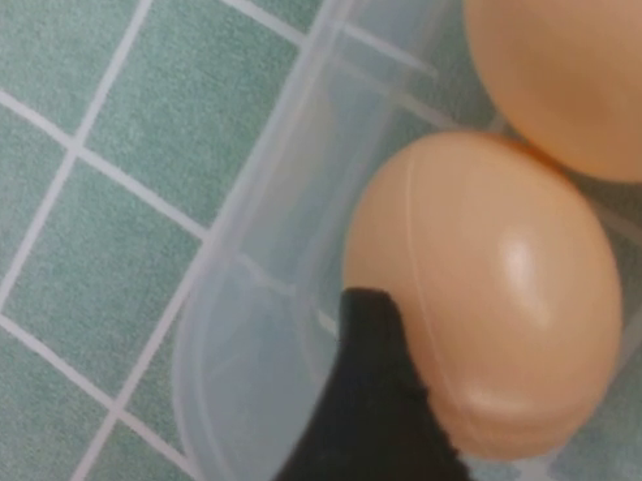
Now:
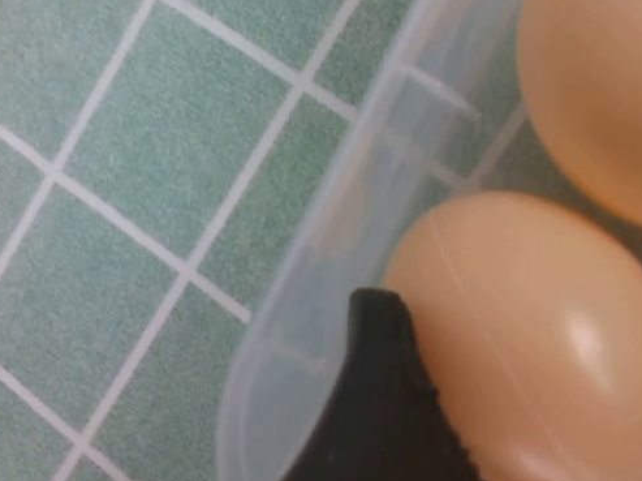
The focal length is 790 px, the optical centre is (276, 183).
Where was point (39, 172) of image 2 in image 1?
[61, 148]
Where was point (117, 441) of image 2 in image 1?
[151, 405]
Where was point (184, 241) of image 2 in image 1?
[206, 210]
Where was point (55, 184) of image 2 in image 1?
[77, 159]
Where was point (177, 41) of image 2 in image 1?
[190, 11]
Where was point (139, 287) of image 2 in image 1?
[165, 256]
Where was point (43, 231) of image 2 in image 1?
[68, 205]
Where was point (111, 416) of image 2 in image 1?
[143, 381]
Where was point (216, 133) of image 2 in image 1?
[233, 102]
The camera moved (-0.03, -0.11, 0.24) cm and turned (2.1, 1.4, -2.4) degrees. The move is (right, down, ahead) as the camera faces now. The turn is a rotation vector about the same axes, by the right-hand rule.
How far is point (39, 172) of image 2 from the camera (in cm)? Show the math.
In image 1: (61, 148)
Lens distortion: small
Corrected for the turn = (61, 148) rotated by (-2.1, -1.4, 2.4) degrees = (41, 167)
Shift in y = 167 - 172 = -5 px, too small to triangulate
Depth ≈ 17.6 cm
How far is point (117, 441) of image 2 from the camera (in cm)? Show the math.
In image 1: (151, 405)
Lens distortion: small
Corrected for the turn = (151, 405) rotated by (-2.1, -1.4, 2.4) degrees = (120, 432)
Shift in y = 432 - 441 = -9 px, too small to triangulate
Depth ≈ 17.0 cm
